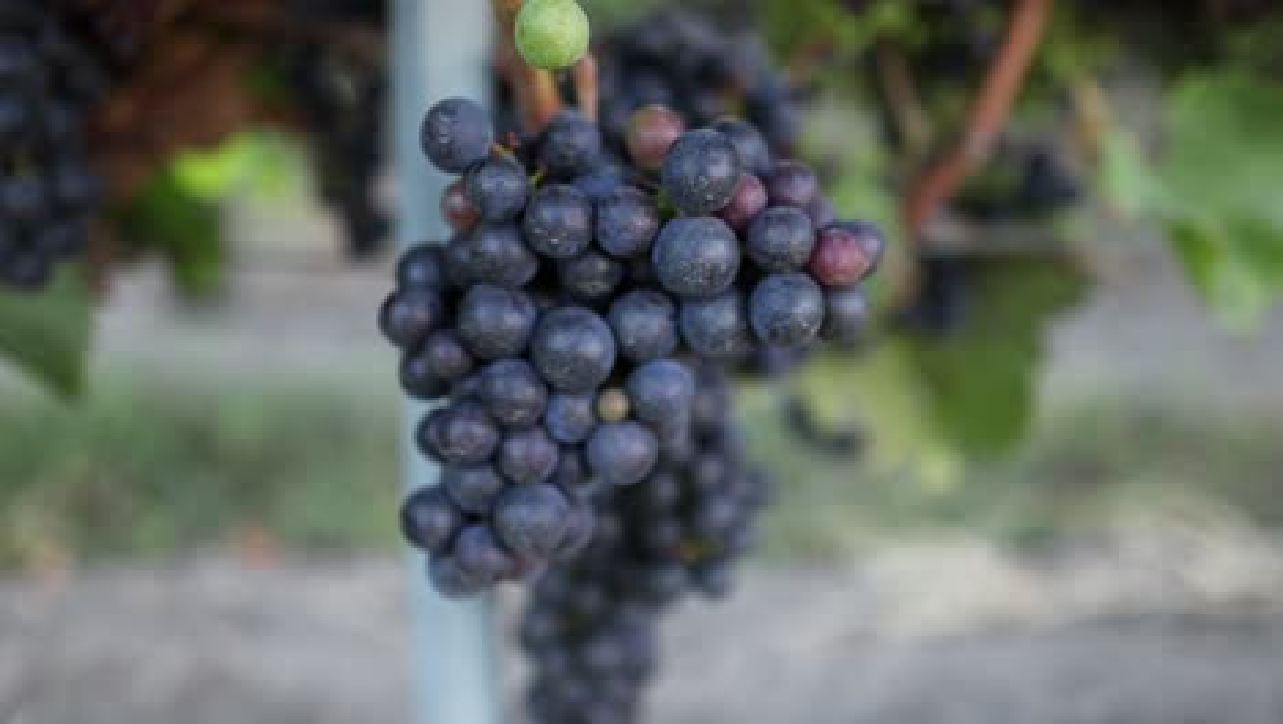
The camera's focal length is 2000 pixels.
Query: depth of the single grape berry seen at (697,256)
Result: Close to 12.5 in.
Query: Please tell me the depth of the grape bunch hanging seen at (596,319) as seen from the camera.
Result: I'd say 13.0 in.
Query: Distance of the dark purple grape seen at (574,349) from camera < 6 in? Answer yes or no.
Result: No
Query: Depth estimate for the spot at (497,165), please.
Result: Depth: 12.7 in.
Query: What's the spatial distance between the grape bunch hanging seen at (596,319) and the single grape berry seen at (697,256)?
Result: About 0.9 in, straight-line.
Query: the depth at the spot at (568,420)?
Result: 13.4 in.
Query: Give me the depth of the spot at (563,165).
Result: It's roughly 13.1 in from the lens.
